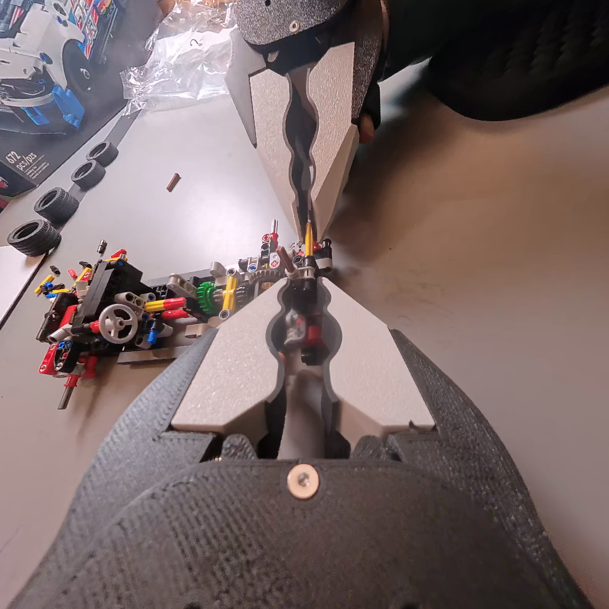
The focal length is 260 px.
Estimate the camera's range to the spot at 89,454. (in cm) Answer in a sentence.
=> The z-distance from the camera to the spot at 89,454 is 17.7 cm.
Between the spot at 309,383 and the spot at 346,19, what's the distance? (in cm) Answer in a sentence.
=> The real-world distance between the spot at 309,383 and the spot at 346,19 is approximately 20.0 cm.
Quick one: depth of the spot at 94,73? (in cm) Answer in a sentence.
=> The camera sees the spot at 94,73 at a depth of 42.5 cm.
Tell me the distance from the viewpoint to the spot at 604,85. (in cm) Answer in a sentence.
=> The distance from the camera to the spot at 604,85 is 19.0 cm.
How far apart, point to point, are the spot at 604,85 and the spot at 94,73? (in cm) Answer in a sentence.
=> The distance separating the spot at 604,85 and the spot at 94,73 is roughly 65.1 cm.
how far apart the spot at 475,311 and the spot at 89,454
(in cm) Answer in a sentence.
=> The direct distance between the spot at 475,311 and the spot at 89,454 works out to 26.6 cm.
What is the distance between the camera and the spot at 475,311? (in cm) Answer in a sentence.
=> The spot at 475,311 appears at a camera distance of 14.7 cm.
